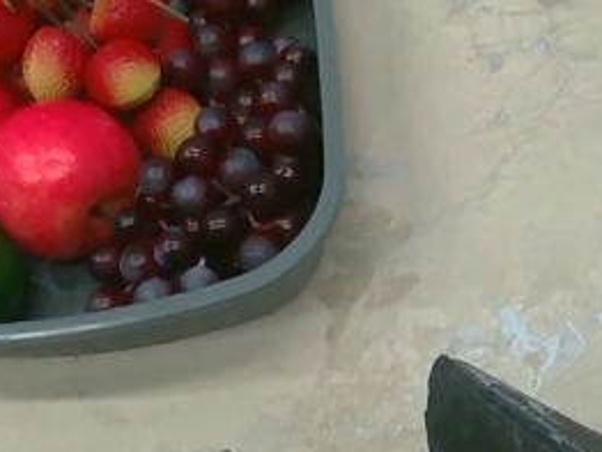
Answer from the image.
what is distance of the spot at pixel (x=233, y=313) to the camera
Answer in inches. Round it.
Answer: 16 in.
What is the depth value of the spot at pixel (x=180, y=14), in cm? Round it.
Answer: 48 cm.
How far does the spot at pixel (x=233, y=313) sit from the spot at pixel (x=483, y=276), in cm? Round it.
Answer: 12 cm.
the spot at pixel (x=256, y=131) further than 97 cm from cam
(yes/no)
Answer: No.
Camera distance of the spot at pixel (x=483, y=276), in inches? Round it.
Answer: 17 in.
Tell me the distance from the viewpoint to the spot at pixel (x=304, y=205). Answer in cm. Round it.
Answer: 42 cm.
